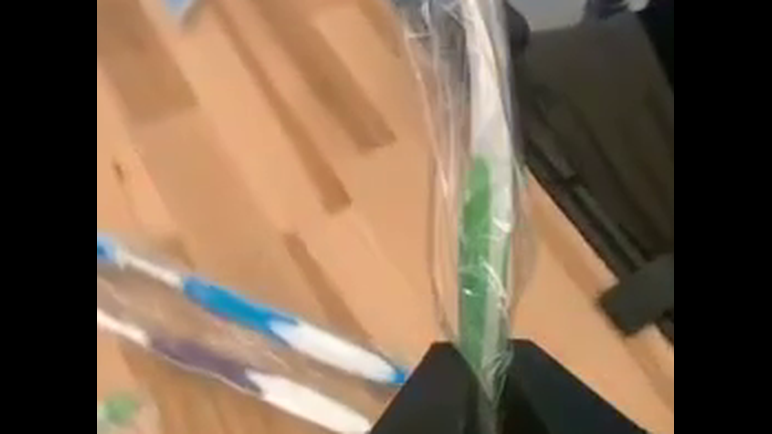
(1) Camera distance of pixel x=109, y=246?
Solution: About 0.351m
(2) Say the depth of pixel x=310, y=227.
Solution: About 0.373m
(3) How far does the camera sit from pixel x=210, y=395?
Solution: About 0.323m
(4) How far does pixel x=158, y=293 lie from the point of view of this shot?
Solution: About 0.348m
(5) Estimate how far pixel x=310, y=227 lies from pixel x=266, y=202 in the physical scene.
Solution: About 0.028m
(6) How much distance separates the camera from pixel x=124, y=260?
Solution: About 0.351m
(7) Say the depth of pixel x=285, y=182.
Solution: About 0.388m
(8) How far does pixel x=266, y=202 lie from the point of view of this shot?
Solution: About 0.380m
